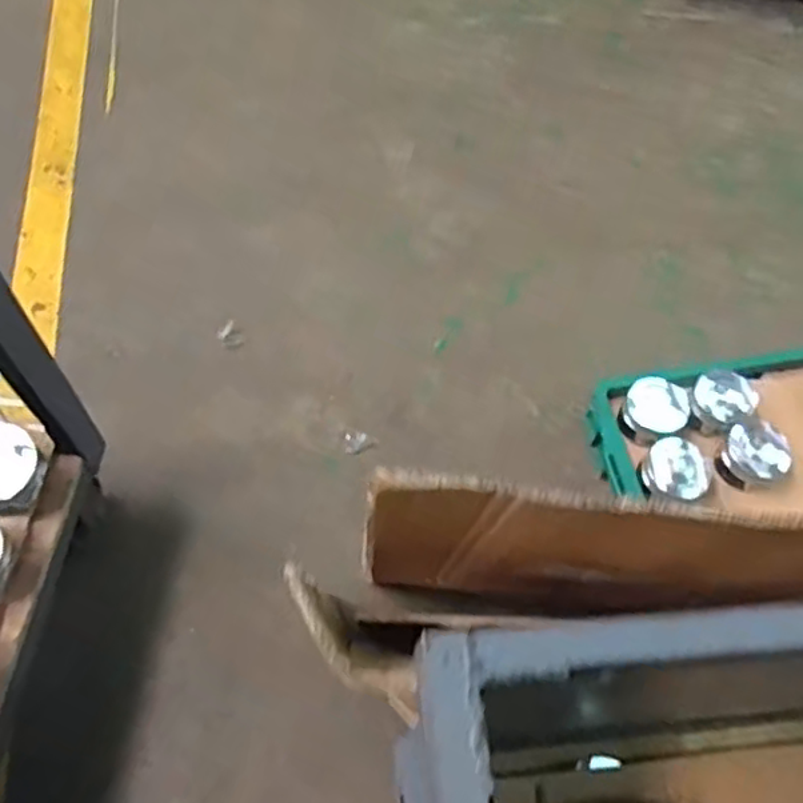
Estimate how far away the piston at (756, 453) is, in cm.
102.3
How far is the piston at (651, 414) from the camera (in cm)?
104.7
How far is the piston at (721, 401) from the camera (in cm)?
106.5
